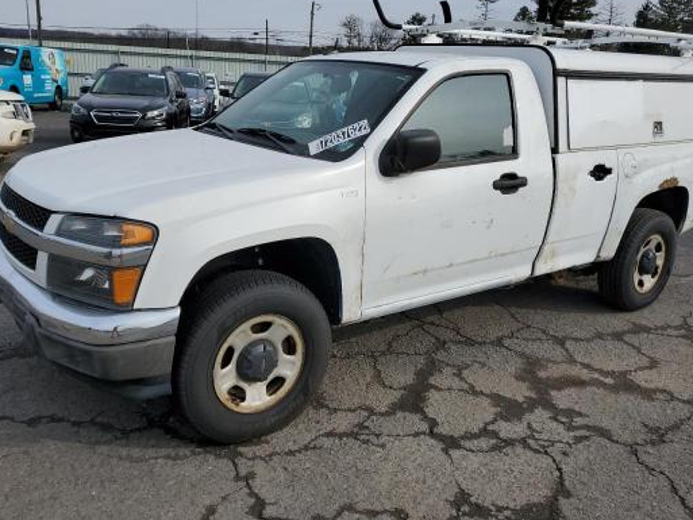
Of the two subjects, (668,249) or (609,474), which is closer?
(609,474)

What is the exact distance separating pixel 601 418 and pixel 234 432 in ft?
6.46

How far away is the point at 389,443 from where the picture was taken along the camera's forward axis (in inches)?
133

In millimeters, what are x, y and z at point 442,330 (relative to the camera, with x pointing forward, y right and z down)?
(4808, 669, 489)

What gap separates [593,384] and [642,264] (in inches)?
59.4

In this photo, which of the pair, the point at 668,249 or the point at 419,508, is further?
the point at 668,249

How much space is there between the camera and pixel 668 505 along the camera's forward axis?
297cm

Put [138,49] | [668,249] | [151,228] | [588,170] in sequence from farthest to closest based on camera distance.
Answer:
[138,49], [668,249], [588,170], [151,228]

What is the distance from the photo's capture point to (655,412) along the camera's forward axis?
382cm

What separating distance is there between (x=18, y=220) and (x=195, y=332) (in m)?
1.05

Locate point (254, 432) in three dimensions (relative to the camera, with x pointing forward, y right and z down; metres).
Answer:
(3.29, -0.43, 0.82)

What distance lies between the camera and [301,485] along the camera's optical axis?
3.01m

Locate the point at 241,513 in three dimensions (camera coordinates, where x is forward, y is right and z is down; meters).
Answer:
(2.81, -0.43, 1.03)

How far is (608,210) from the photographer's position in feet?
15.4

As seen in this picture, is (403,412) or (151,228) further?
(403,412)

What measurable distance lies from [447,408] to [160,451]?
1.51 m

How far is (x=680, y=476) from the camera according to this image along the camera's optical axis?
10.5ft

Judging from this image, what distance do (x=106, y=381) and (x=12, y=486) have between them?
57cm

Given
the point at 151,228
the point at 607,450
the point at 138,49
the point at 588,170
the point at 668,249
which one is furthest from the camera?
the point at 138,49

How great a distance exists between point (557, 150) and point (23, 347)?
11.3 ft

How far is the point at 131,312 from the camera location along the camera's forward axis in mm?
2888

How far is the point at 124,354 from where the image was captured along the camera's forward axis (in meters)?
2.84

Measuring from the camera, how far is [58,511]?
2.78 metres
